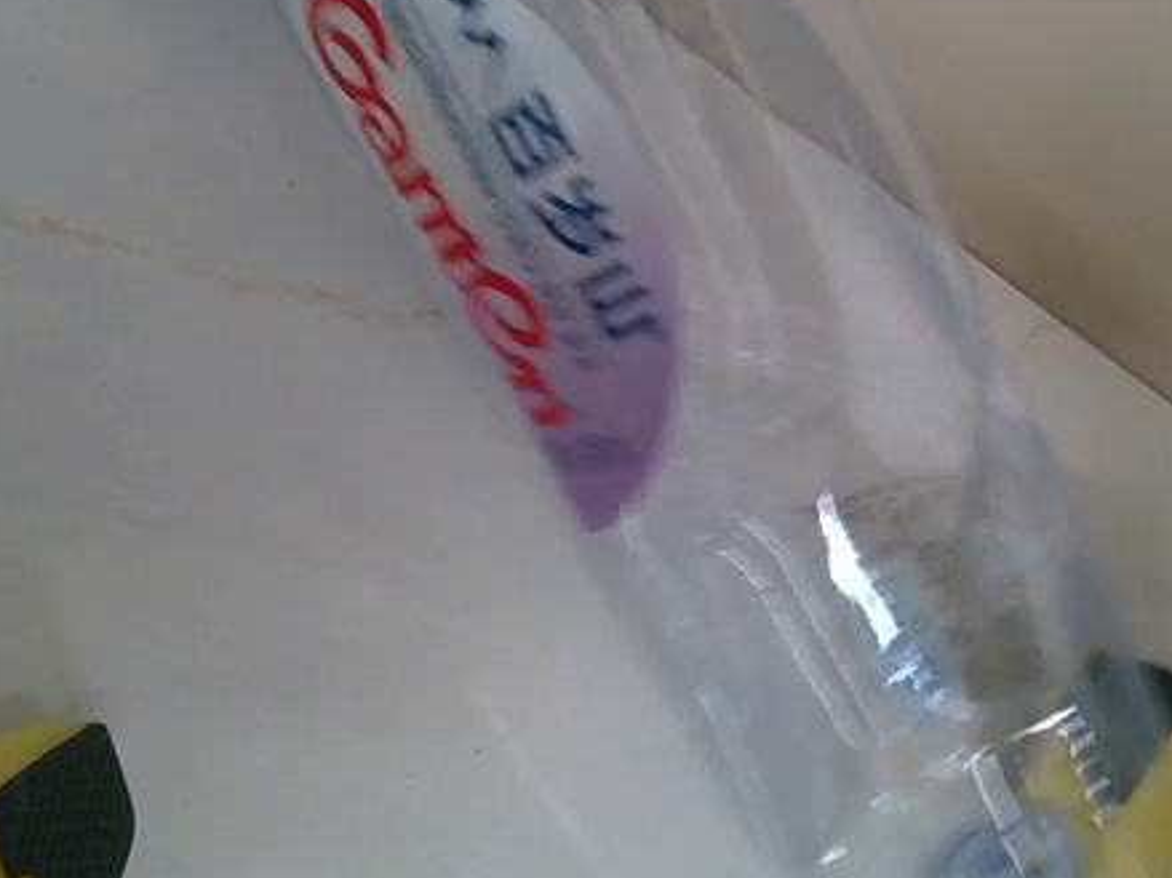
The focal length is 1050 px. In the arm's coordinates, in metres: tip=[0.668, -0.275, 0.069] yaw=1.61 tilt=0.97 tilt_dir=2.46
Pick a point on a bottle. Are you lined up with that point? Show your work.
Bottle: pixel (628, 14)
Spot straight below the gripper: (419, 744)
Gap right in the picture ≈ 0.028 m
Gap up in the picture ≈ 0.101 m
Picture right, in the arm's axes = (cos(yaw), sin(yaw)) = (cos(1.61), sin(1.61)) = (-0.039, 0.999)
Picture up, in the arm's axes = (-sin(yaw), cos(yaw)) = (-0.999, -0.039)
Move = gap right × picture right + gap up × picture up = 0.028 × (-0.039, 0.999) + 0.101 × (-0.999, -0.039) = (-0.102, 0.024) m
Goal = tip + move = (0.668, -0.275) + (-0.102, 0.024) = (0.566, -0.251) m
Length of the move = √((-0.102)² + 0.024²) = 0.105 m
Lined up (within 0.02 m)? 0.105 ≥ 0.02, so no
